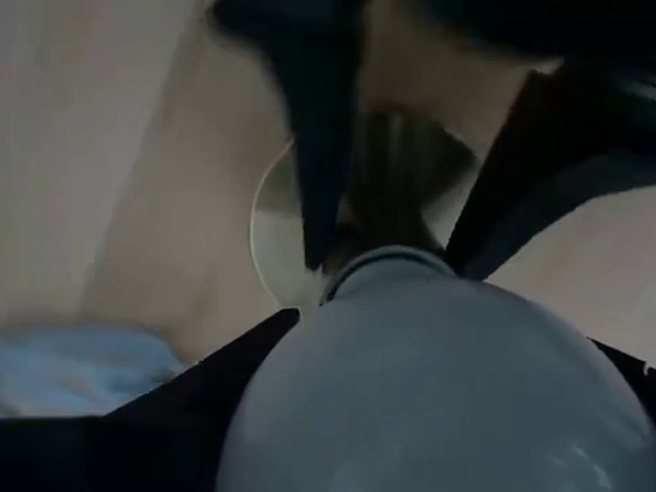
Q: What's the camera depth reading for the spot at pixel column 298, row 141 in m?
A: 0.111 meters
Q: Taking 0.4 meters as the threshold, is the spot at pixel column 116, row 269 beyond it from the camera?
A: No
Q: Tell me the distance between the camera and the spot at pixel column 477, row 168. Answer in m.
A: 0.168 meters
Q: whether the spot at pixel column 328, row 472 is farther from the viewer than the spot at pixel column 410, row 107
A: No
